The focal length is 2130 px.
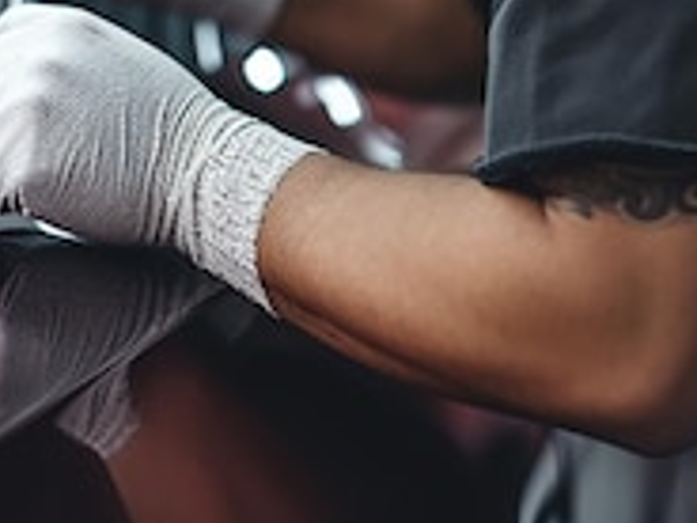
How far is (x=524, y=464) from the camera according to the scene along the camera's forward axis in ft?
4.32

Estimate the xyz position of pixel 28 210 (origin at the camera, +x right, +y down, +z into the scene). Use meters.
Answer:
(-0.17, -0.03, 1.13)

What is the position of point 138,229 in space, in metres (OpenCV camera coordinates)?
(-0.11, -0.02, 1.16)

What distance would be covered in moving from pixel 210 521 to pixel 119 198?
0.26 metres

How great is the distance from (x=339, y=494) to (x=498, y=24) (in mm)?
242

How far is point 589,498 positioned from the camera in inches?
57.3

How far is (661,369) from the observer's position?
1.04m

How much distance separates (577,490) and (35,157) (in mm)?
494

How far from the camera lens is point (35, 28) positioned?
1.18m

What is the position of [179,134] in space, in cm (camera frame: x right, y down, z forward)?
(-9, -7, 118)

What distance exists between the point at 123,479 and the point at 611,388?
0.26 meters

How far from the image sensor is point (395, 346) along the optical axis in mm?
1082

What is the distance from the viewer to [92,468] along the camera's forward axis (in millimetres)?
914

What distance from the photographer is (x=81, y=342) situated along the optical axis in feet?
3.27

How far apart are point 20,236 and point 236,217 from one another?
116 millimetres

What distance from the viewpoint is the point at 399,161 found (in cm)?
156

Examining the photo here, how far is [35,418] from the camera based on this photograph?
2.97 ft
